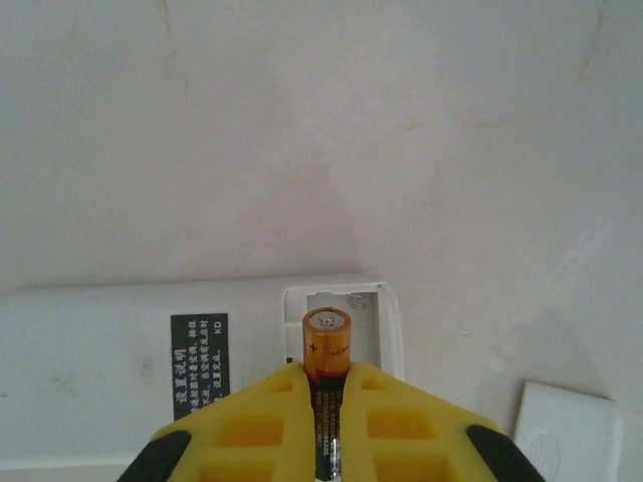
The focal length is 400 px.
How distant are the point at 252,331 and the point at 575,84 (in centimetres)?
14.1

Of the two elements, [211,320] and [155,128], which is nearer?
[211,320]

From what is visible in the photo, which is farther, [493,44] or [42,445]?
[493,44]

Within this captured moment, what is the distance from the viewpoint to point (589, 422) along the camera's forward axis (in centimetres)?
13.2

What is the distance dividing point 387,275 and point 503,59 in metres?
0.088

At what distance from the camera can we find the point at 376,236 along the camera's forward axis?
0.138m

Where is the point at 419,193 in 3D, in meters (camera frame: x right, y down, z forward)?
(0.034, -0.017, 0.139)

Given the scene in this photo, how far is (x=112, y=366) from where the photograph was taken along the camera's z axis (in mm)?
118

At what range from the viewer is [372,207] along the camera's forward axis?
0.138m

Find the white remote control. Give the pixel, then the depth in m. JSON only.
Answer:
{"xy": [90, 371], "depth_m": 0.118}

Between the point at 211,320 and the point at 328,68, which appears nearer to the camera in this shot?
the point at 211,320

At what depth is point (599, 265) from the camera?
13.8 cm

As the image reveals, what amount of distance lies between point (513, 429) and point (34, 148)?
195 mm

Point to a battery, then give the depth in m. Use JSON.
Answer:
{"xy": [327, 343], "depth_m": 0.081}

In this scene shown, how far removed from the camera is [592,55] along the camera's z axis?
0.462 feet

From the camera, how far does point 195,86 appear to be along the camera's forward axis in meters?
0.140

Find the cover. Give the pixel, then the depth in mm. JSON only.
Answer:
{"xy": [568, 438], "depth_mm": 131}

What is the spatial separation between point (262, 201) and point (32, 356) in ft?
0.281

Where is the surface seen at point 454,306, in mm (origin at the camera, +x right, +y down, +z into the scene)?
(46, 23, 137)

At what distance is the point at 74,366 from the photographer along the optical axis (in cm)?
11.8
